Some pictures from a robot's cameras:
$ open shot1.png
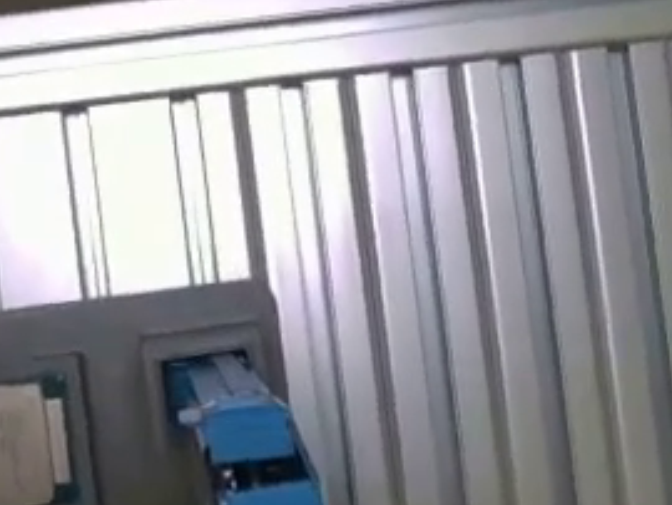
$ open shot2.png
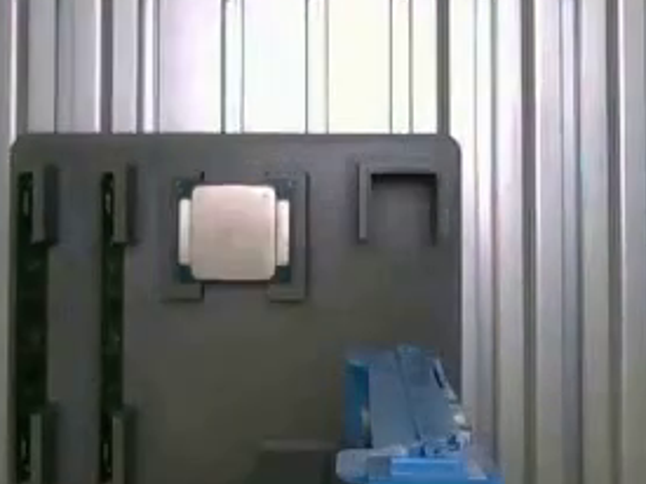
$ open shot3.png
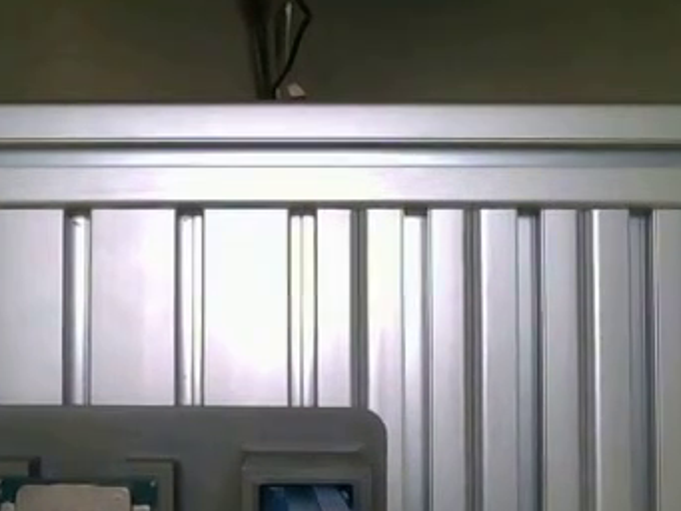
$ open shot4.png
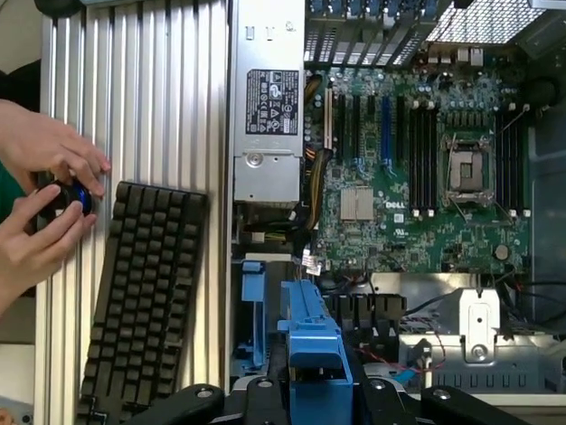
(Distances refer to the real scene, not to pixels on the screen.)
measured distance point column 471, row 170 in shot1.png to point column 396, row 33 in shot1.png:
57 mm.
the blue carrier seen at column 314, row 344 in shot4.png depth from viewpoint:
110 mm.
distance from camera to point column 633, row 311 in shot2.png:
426 mm.
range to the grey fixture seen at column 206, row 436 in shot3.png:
257 mm.
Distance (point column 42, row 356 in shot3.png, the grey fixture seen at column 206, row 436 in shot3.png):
65 mm.
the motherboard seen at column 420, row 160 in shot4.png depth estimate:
495 mm.
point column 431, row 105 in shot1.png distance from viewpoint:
365 mm.
